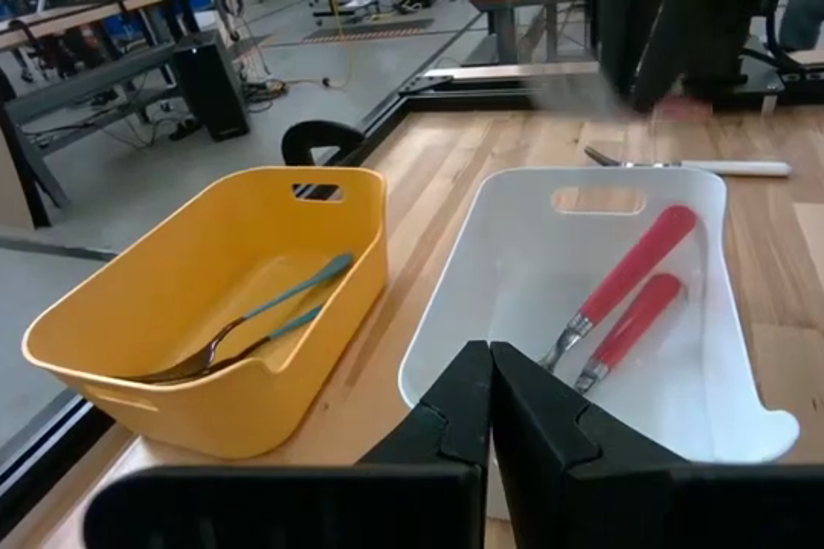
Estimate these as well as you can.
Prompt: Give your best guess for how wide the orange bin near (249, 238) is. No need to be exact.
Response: 0.15 metres

